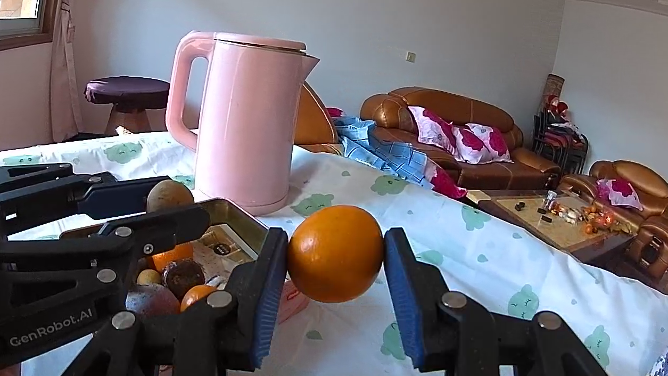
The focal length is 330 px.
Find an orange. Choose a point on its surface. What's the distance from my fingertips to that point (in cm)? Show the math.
Where the fingertips would meet: pixel (336, 242), depth ≈ 12.9 cm
Orange: pixel (336, 247), depth ≈ 10.8 cm
Forward = object depth − fingertip depth = 10.8 − 12.9 = -2.1 cm
Right of the fingertips ≈ 0.0 cm
Down from the fingertips ≈ -0.4 cm
Straight-line distance = √(forward² + right² + down²) = √((-2.1)² + 0.0² + (-0.4)²) = 2.1 cm
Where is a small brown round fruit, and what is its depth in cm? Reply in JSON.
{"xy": [183, 274], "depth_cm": 24.0}
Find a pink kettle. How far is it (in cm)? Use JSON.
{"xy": [254, 79], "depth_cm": 37.0}
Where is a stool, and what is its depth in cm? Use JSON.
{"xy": [132, 96], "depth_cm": 166.9}
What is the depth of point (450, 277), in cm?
34.9
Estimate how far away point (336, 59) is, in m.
2.643
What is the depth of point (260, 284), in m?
0.085
